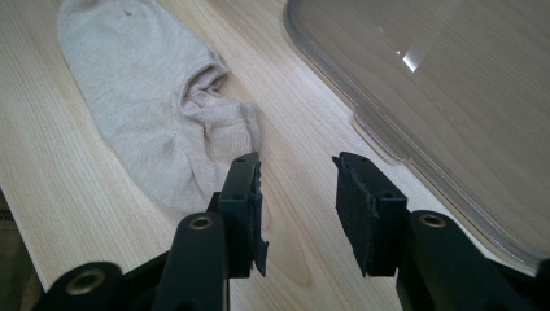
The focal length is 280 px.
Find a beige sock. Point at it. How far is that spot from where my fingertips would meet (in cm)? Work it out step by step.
Where the fingertips would meet: pixel (296, 171), depth ≈ 11.2 cm
Beige sock: pixel (149, 73), depth ≈ 19.3 cm
Forward = object depth - fingertip depth = 19.3 - 11.2 = 8.1 cm
Right of the fingertips ≈ -9.4 cm
Down from the fingertips ≈ -6.3 cm
Total distance = √(forward² + right² + down²) = √(8.1² + (-9.4)² + (-6.3)²) = 13.9 cm
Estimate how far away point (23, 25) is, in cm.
21.0
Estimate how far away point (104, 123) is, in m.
0.18
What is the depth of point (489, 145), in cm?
16.9
